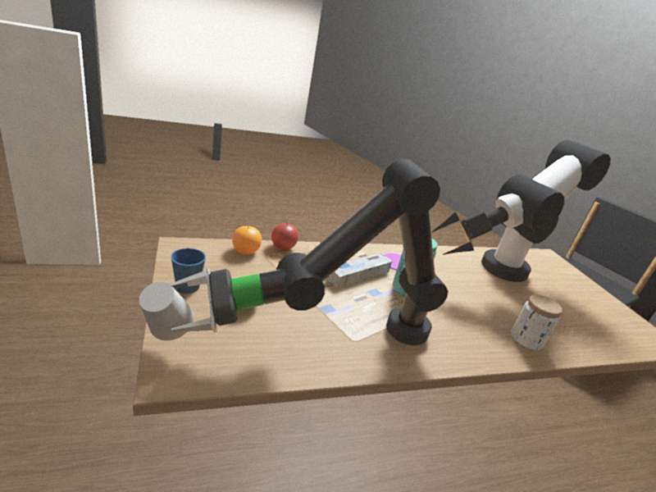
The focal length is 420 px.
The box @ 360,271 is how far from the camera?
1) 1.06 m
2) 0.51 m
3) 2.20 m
1) 1.06 m
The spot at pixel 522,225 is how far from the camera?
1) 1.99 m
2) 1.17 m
2) 1.17 m
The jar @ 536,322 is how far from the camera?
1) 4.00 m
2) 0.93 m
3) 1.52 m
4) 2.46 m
2) 0.93 m
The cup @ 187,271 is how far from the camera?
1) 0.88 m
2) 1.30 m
1) 0.88 m
